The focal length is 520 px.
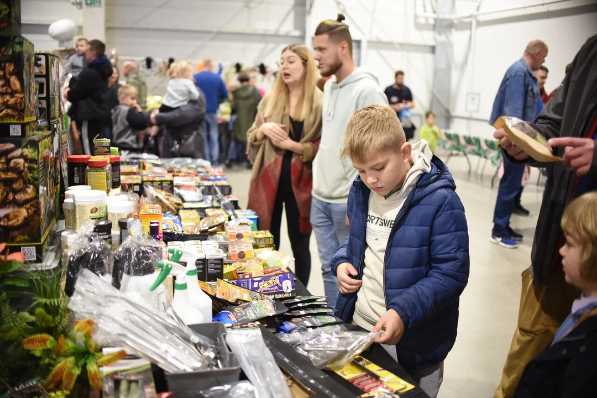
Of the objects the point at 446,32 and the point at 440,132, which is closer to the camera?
the point at 440,132

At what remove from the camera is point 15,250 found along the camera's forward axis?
5.08 feet

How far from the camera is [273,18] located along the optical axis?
1264cm

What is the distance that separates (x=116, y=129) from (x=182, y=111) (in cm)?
75

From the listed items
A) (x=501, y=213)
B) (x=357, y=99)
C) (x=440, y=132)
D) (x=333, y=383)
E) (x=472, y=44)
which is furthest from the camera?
(x=472, y=44)

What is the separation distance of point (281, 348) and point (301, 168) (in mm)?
2087

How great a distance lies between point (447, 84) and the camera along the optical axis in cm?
1416

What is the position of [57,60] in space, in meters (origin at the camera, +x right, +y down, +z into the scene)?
(-0.97, -0.56, 2.10)

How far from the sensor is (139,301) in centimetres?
128

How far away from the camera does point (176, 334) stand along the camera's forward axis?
120 cm

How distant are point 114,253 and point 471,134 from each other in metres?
8.71

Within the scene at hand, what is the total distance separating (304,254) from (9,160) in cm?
221

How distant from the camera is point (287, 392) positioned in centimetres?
116

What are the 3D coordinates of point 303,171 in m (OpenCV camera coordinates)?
(0.03, -0.18, 3.37)

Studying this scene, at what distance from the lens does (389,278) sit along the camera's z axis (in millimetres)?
1693

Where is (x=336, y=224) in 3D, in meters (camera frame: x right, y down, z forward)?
(0.22, 0.15, 3.03)

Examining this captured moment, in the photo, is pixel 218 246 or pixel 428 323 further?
pixel 218 246

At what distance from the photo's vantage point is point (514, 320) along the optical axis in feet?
12.3

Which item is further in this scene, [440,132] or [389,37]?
[389,37]

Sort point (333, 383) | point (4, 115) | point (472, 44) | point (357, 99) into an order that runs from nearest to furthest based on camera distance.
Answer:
1. point (333, 383)
2. point (4, 115)
3. point (357, 99)
4. point (472, 44)

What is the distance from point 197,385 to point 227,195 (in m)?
2.54

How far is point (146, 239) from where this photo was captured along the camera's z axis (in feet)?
5.22

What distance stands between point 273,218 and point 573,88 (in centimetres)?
208
